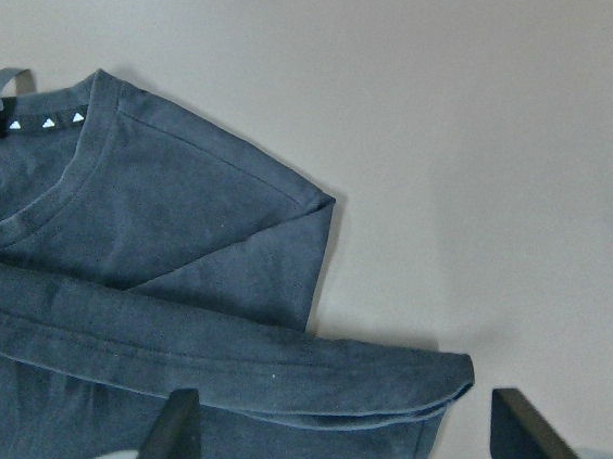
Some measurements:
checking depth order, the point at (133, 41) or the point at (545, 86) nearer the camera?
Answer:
The point at (545, 86)
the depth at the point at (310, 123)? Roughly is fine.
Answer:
12 inches
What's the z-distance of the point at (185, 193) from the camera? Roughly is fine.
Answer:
12 inches
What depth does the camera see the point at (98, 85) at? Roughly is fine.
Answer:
11 inches
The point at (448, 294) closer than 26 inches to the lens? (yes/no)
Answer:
Yes
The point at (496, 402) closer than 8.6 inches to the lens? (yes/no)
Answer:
Yes
